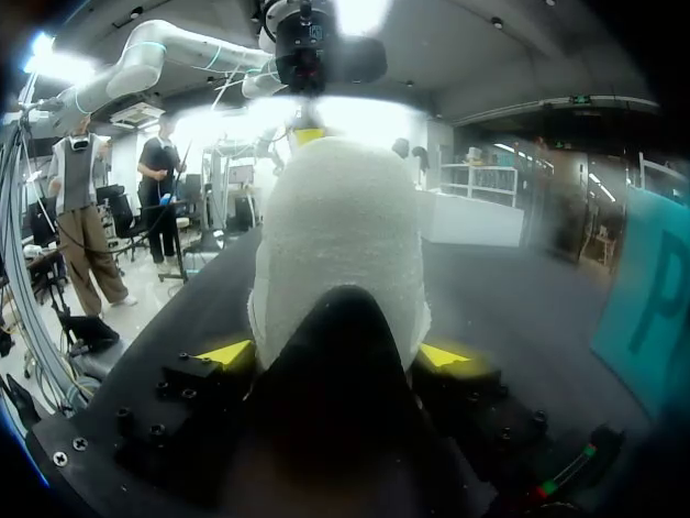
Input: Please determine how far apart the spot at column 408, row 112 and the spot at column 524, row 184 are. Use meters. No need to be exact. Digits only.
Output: 3.0
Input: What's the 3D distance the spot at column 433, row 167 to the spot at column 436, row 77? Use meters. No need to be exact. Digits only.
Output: 2.1
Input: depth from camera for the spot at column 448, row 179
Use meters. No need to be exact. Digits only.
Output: 4.5
